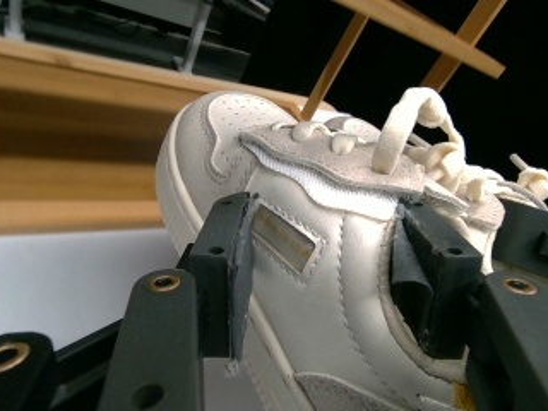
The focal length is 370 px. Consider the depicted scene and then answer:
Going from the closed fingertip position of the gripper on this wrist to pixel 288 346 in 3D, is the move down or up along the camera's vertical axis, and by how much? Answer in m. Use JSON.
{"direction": "down", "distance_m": 0.028}

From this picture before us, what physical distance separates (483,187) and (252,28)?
7.385 ft

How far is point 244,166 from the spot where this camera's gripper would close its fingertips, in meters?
0.030

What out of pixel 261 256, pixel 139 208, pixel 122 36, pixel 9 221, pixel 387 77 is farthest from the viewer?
pixel 122 36

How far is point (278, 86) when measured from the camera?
1658 mm

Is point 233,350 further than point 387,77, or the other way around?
point 387,77

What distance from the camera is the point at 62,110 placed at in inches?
12.46

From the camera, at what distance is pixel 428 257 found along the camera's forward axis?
76 millimetres

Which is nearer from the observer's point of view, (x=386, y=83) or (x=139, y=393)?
(x=139, y=393)

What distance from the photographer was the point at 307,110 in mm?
512

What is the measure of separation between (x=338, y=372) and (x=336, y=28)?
1.579 meters

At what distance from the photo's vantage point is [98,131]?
317mm

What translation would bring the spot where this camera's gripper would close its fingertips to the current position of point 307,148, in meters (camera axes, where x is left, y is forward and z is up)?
(0.004, -0.003, 0.023)

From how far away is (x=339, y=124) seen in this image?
150mm

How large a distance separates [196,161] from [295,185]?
4.6cm

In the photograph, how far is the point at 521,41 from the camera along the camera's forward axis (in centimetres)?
97.4

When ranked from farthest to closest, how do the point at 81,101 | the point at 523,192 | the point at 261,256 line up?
the point at 81,101
the point at 523,192
the point at 261,256

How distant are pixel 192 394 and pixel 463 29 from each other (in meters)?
0.387

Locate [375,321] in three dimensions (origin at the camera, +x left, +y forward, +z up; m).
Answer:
(-0.023, 0.082, -0.026)

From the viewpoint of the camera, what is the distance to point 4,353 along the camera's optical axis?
0.056 metres

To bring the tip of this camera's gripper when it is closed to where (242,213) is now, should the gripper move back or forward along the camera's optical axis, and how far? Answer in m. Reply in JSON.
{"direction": "back", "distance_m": 0.019}

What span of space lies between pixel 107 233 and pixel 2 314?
7.6 centimetres

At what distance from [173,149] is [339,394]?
99 millimetres

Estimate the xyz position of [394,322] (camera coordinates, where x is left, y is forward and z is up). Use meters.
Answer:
(-0.027, 0.082, -0.026)

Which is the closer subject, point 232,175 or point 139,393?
point 139,393

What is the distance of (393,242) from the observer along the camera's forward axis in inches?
3.51

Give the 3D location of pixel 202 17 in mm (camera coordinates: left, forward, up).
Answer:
(335, 1754, 888)
